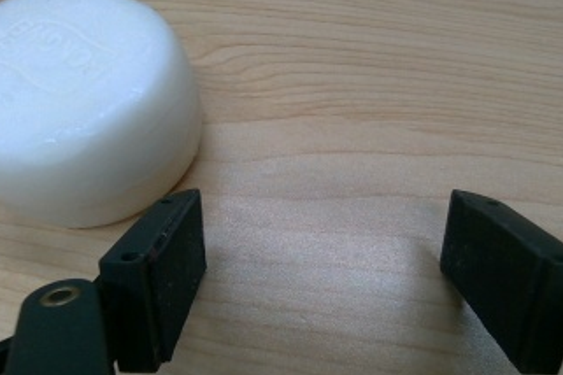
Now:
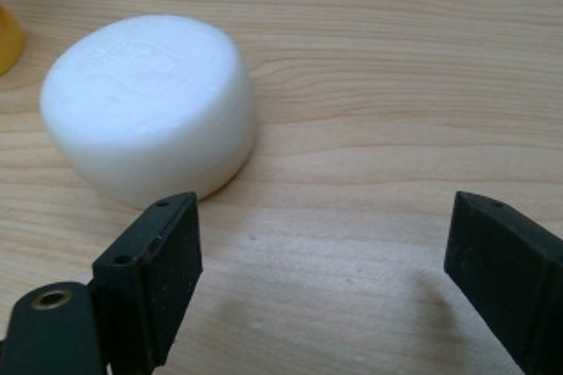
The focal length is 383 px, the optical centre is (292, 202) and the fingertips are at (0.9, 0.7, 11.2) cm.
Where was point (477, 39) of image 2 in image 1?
[455, 30]
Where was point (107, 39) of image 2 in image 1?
[9, 16]
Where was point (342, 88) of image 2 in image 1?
[305, 82]
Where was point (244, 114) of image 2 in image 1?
[185, 114]
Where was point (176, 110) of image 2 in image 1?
[92, 114]
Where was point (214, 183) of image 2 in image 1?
[148, 198]
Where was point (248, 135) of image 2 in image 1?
[190, 139]
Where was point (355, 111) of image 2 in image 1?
[318, 110]
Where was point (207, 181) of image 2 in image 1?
[139, 197]
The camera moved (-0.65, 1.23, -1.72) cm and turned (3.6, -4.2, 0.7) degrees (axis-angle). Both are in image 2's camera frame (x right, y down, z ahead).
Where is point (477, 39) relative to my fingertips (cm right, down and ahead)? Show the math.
In image 1: (455, 30)
Lens distortion: small
With the camera's turn undone = (455, 30) rotated by (-3.6, 4.2, -0.7) degrees = (482, 51)
Shift in y = 51 - 39 = 12 px
Pixels from centre = 51 - 202 = -151 px
Depth = (focal length * move down - pixels from centre * move ahead) / shift = (383 * 1.23 - (-151) * (-1.72)) / 12 = (471.09 - 259.72) / 12 = 211.37 / 12 = 17.6 cm
Right of the camera = (x - centre x) * depth / focal length = (477 - 292) * 17.6 / 383 = 8.5 cm
Down from the camera = (y - centre y) * depth / focal length = (39 - 202) * 17.6 / 383 = -7.5 cm
Offset = (right, down, depth) - fingertips = (8.5, -7.5, 17.6) - (0.9, 0.7, 11.2) = (7.6, -8.2, 6.4) cm
If I closed now, would that point be between the fingertips? no
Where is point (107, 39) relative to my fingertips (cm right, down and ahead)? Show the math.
In image 1: (9, 16)
Lens distortion: small
With the camera's turn undone = (9, 16) rotated by (-3.6, 4.2, -0.7) degrees = (55, 56)
Shift in x = 55 - 107 = -52 px
Pixels from centre = 55 - 292 = -237 px
Depth = (focal length * move right - pixels from centre * move ahead) / shift = (383 * (-0.65) - (-237) * (-1.72)) / (-52) = (-248.95 - 407.64) / (-52) = -656.59 / (-52) = 12.6 cm
Right of the camera = (x - centre x) * depth / focal length = (107 - 292) * 12.6 / 383 = -6.1 cm
Down from the camera = (y - centre y) * depth / focal length = (39 - 202) * 12.6 / 383 = -5.4 cm
Offset = (right, down, depth) - fingertips = (-6.1, -5.4, 12.6) - (0.9, 0.7, 11.2) = (-7.0, -6.1, 1.4) cm
If I closed now, would that point be between the fingertips? no
